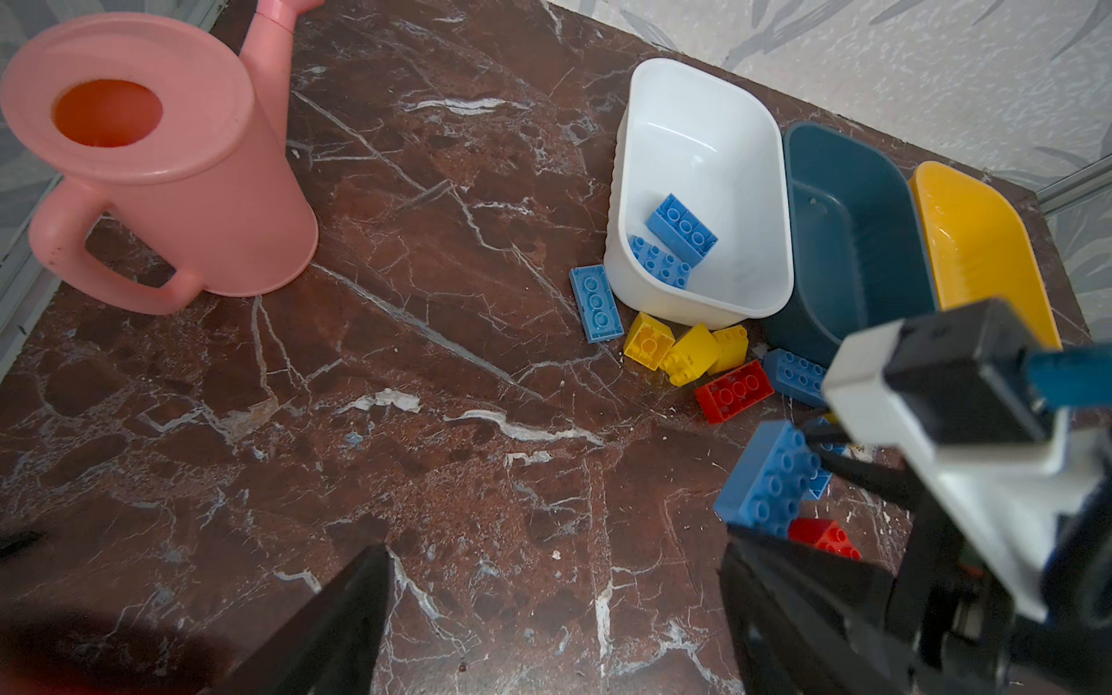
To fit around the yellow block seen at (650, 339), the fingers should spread 4 cm.
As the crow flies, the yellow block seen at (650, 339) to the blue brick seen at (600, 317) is 5 cm.
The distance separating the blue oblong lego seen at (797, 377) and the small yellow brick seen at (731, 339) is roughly 8 cm.
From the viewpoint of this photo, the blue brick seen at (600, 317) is 34 cm away.
